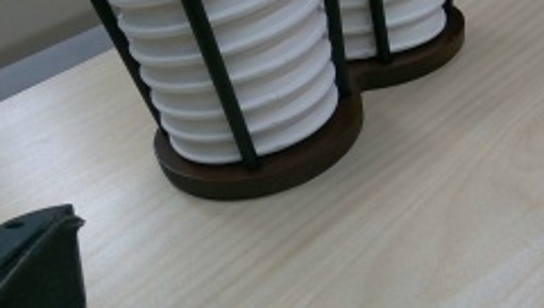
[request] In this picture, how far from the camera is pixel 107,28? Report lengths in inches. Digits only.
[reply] 8.5
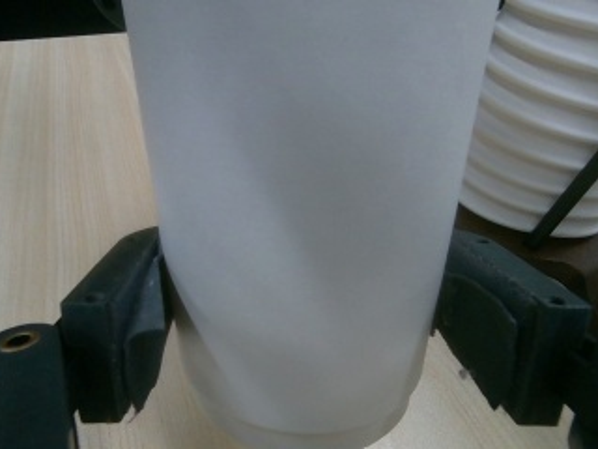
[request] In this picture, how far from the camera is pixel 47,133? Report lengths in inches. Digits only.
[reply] 9.5
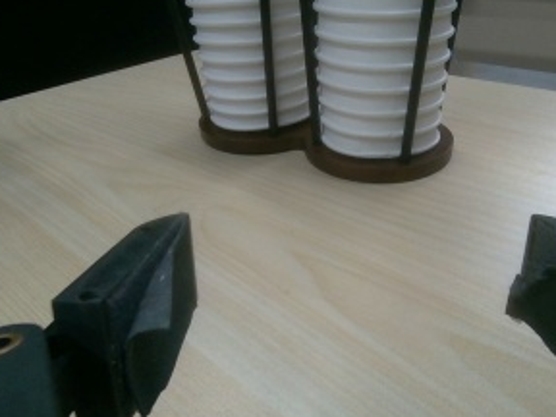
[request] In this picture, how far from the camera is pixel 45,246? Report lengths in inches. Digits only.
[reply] 9.8
